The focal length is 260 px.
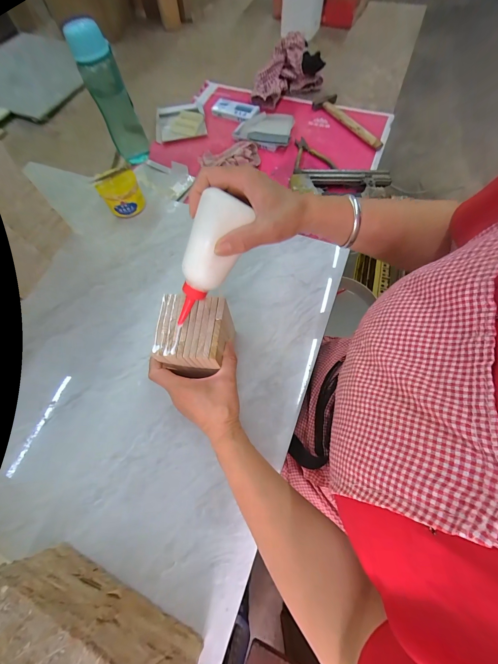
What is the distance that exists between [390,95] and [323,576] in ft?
3.63

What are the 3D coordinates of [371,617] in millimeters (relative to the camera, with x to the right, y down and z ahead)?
(95, 222, 204)

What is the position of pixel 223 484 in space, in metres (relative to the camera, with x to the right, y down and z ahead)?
(-0.035, 0.206, 0.356)

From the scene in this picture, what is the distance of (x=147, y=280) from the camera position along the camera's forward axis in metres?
0.49

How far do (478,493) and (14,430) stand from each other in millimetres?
538

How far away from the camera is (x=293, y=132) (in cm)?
67.3

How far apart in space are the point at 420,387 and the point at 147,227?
1.848ft

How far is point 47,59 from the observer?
883mm

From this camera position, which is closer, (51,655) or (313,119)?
(51,655)

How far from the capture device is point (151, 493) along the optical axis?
0.36 meters

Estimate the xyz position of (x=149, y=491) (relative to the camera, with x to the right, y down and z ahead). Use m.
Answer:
(-0.136, 0.217, 0.357)

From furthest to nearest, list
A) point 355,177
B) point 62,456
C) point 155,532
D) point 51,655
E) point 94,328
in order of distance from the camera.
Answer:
point 355,177
point 94,328
point 62,456
point 155,532
point 51,655

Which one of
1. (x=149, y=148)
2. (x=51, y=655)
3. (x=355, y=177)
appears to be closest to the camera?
(x=51, y=655)

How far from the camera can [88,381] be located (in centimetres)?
41.8

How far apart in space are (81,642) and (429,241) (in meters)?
0.52

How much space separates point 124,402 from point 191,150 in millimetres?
641

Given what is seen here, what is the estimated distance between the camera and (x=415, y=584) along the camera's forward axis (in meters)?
0.14

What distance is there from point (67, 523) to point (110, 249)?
0.45m

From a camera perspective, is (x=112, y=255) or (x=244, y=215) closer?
(x=244, y=215)

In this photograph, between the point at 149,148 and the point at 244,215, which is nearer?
the point at 244,215

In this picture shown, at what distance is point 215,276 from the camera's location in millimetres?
292

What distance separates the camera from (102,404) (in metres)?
0.40

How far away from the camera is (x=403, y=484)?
0.15 m
